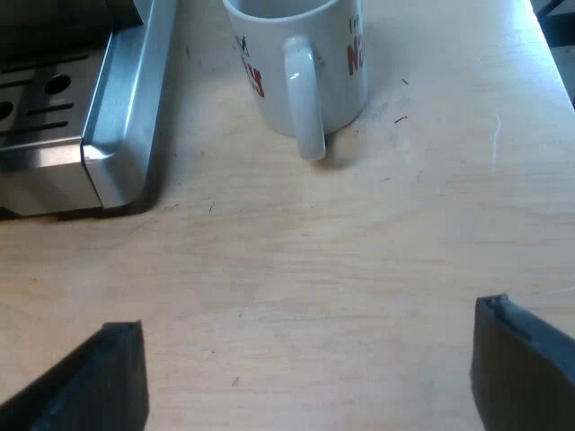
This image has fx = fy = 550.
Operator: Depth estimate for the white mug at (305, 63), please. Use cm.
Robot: 30.3 cm
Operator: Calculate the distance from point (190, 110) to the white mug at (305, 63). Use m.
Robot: 0.140 m
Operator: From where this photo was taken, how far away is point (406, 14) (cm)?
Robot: 43.4 cm
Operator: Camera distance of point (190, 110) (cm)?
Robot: 41.4 cm
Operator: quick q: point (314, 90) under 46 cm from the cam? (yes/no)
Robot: Yes
